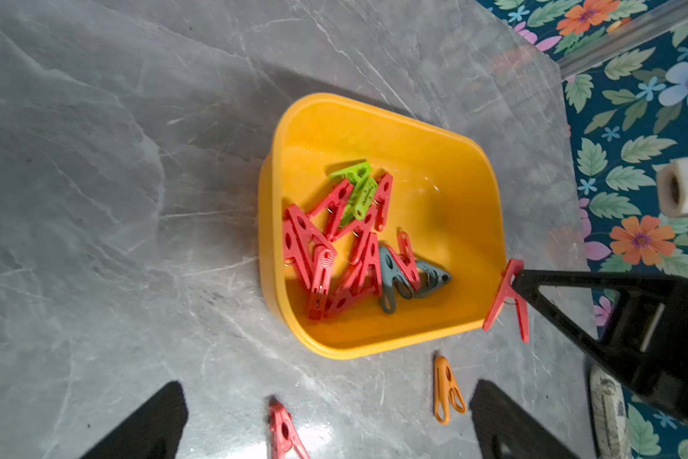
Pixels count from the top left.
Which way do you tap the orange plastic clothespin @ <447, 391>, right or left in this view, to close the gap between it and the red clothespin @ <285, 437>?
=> left
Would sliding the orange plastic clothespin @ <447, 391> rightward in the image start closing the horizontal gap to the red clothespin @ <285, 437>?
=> no
